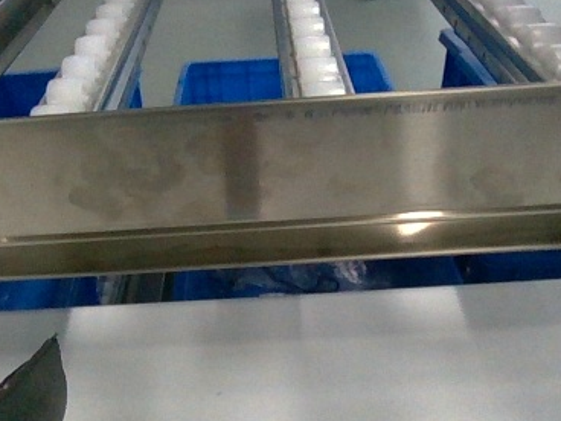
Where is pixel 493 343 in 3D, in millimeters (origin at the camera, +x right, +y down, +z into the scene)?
(132, 83, 383)

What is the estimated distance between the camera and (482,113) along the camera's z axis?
27.2 centimetres

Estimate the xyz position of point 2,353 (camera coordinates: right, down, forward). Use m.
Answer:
(-0.180, 0.092, 0.385)

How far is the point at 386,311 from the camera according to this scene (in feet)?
1.317

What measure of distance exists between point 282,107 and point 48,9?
0.372 metres

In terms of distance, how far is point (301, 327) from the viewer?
39.3 cm

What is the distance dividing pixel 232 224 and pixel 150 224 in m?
0.041

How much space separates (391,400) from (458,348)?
58mm

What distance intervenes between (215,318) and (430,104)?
0.205 m

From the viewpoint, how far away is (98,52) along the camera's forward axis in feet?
1.406

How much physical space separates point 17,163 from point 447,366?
0.875ft

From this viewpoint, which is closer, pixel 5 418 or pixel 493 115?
pixel 5 418

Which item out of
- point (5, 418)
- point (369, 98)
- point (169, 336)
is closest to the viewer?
point (5, 418)

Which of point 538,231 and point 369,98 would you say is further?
point 538,231

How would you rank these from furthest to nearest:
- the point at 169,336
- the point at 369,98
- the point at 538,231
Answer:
1. the point at 169,336
2. the point at 538,231
3. the point at 369,98

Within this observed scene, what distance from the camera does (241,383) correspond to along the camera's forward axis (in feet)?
1.198

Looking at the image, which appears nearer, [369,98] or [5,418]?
[5,418]

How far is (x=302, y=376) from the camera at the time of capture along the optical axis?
14.49 inches

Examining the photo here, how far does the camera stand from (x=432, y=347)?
0.381m

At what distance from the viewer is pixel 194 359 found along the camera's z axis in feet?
1.240

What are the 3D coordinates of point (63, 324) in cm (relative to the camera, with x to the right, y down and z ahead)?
(-14.5, 7.6, 40.2)

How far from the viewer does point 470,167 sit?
0.290 m

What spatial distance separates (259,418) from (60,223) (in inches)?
6.20
